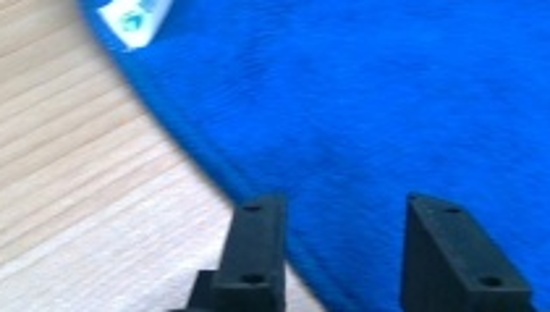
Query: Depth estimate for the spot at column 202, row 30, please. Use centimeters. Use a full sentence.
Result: The z-distance from the camera to the spot at column 202, row 30 is 17.9 cm.
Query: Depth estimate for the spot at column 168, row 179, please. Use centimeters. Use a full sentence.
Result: The z-distance from the camera to the spot at column 168, row 179 is 14.7 cm.
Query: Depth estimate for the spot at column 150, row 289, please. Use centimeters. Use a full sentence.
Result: The z-distance from the camera to the spot at column 150, row 289 is 12.8 cm.
